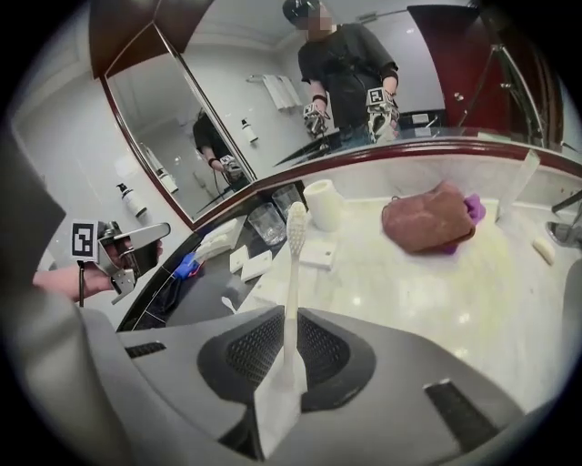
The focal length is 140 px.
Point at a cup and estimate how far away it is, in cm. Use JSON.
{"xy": [265, 218], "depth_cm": 33.1}
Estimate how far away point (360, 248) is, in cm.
24.1
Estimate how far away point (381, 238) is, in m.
0.233
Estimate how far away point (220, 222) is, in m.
0.601
